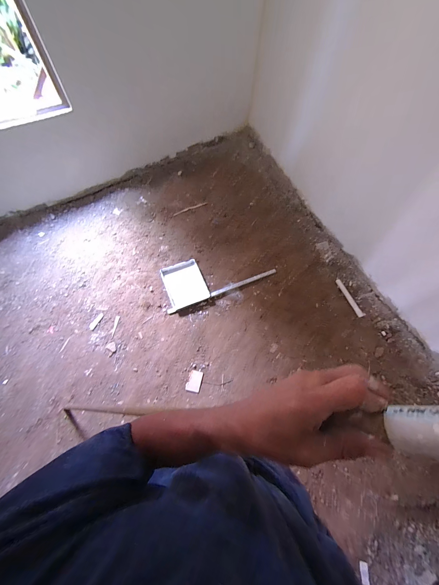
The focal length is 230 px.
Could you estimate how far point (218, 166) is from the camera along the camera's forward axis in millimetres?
2502

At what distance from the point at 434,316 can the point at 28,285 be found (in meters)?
2.854

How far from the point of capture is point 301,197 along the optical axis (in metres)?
2.189

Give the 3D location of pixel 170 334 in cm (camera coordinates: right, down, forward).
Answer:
(-34.6, 29.4, 163.0)

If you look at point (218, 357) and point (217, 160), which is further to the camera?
point (217, 160)

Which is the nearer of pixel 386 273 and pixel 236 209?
pixel 386 273

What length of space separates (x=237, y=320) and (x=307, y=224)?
3.728 ft

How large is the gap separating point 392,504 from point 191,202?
2544mm

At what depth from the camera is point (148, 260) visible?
6.420 ft

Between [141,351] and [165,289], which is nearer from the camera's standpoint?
[141,351]

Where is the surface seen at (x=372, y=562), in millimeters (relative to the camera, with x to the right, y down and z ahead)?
(728, 1283, 1104)

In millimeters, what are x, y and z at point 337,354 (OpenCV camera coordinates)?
(833, 439, 1645)

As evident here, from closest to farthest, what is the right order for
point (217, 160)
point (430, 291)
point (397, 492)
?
point (397, 492), point (430, 291), point (217, 160)

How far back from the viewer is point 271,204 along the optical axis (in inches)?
87.19

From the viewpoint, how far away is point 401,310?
68.52 inches

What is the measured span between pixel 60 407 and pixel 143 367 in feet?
1.614

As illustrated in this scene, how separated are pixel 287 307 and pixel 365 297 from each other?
2.217ft

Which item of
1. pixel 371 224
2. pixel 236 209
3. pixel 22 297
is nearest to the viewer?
pixel 22 297

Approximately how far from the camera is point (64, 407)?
1346 mm

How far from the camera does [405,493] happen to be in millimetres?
1242

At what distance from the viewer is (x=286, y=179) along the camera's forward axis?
231.8 cm

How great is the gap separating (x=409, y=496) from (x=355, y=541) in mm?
378

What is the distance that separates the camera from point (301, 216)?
214.1 centimetres
